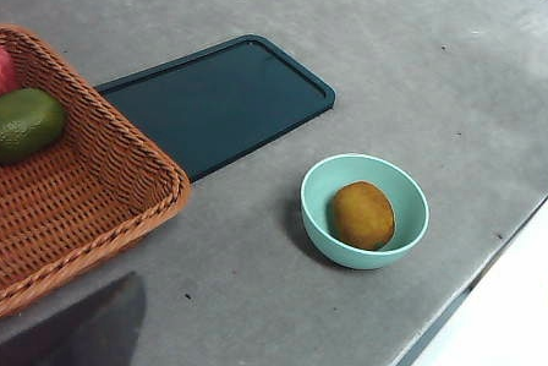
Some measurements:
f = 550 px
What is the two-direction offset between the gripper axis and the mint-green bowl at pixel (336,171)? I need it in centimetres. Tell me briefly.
Shift 1.7 cm to the left and 13.9 cm down.

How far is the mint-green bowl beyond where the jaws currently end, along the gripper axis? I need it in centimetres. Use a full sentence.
The forward distance from the fingertips along the gripper's pointing direction to the mint-green bowl is 39.9 cm.

